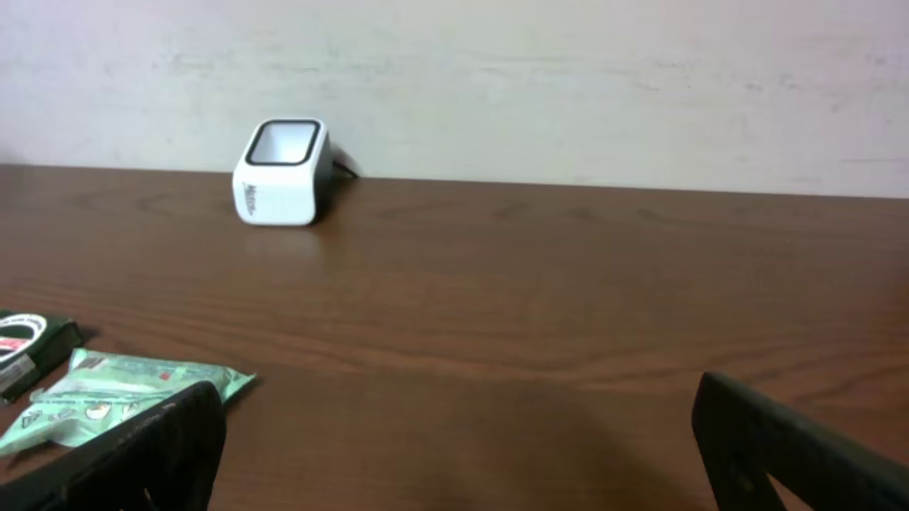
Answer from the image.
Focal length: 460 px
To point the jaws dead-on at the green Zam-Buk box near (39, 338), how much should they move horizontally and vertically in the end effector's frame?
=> Left by 0.284 m; down by 0.112 m.
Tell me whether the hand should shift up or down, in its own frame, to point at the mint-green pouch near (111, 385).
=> Down.
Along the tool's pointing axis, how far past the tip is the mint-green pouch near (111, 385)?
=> 0.143 m.
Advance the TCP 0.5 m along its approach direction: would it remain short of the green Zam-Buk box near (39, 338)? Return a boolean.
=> False
